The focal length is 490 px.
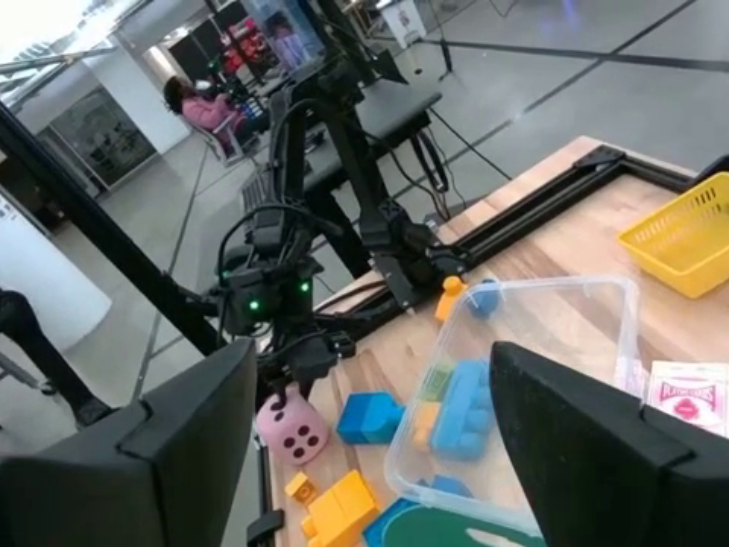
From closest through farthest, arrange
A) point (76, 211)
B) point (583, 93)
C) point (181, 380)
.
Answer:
point (181, 380), point (76, 211), point (583, 93)

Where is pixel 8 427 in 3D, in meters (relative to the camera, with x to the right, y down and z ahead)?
(-2.710, 1.174, 3.537)

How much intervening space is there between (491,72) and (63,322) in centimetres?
400.8

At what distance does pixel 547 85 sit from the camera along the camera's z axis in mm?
3298

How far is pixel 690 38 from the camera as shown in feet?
9.274

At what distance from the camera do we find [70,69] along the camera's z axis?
16.136ft

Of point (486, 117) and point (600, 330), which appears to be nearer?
point (600, 330)

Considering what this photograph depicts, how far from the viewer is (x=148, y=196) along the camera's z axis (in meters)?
5.101

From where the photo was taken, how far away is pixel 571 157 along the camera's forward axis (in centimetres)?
94.3

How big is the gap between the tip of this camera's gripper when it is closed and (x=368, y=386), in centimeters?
68.2

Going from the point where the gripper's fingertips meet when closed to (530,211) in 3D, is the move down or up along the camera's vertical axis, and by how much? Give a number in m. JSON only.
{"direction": "up", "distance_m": 0.125}

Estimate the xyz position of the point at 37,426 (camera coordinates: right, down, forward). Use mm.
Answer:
(-2328, 1087, 3324)

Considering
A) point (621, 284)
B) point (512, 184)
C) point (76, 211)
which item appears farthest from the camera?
point (512, 184)

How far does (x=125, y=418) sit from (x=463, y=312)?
0.556 m

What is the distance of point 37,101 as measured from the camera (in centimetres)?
490.0

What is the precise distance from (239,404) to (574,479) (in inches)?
2.23

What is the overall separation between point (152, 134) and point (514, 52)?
12.472 ft

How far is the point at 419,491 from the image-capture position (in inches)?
16.76

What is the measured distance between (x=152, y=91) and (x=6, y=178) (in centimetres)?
171.4

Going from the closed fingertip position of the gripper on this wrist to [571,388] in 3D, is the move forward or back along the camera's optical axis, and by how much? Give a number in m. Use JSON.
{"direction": "back", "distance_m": 0.026}

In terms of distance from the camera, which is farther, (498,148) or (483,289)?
(498,148)

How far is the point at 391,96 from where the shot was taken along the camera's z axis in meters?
1.416

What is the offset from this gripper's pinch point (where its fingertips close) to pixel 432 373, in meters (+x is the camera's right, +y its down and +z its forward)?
(0.070, 0.090, 0.436)

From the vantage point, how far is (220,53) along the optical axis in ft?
14.701

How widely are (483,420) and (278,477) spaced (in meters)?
0.320

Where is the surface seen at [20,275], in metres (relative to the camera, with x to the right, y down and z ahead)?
(-2.616, 0.017, 3.551)

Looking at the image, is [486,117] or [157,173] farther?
[157,173]
